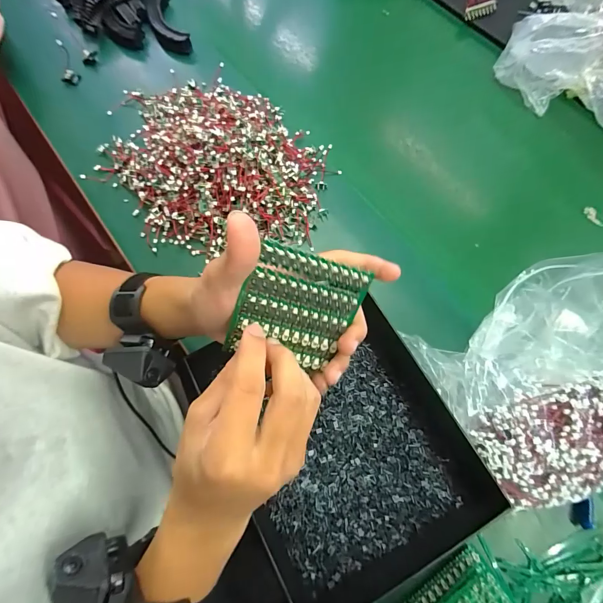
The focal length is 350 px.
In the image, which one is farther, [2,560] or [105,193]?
[105,193]

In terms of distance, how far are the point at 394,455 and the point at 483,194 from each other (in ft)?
1.579

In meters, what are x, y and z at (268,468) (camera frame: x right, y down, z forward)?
(-0.017, 0.087, 0.177)

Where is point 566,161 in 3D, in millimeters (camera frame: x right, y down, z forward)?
(393, -208, 526)

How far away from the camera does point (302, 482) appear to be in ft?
1.017

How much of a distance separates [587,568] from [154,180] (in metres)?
0.622

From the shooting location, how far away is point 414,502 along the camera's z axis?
1.013ft

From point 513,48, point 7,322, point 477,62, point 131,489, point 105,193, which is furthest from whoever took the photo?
point 477,62

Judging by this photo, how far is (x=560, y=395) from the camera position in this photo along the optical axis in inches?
11.44

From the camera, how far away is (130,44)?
56.7 cm

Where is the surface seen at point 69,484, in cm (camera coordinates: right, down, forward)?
(-17.5, 13.8, 25.4)

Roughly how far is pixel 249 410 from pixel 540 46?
65.8 cm

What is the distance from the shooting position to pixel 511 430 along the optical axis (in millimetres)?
295

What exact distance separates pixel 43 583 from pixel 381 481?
10.18 inches

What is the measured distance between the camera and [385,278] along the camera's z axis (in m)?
0.240

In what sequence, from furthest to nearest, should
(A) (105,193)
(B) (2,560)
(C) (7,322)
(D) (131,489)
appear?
(A) (105,193), (D) (131,489), (C) (7,322), (B) (2,560)

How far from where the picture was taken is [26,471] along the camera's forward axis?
0.226 meters

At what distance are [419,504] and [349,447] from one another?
0.076 metres

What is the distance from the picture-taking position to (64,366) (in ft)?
0.984

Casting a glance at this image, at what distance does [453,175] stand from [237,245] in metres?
0.575

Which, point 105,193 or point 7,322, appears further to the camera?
point 105,193

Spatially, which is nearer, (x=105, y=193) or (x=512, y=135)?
(x=105, y=193)

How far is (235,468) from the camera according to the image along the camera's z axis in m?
0.169
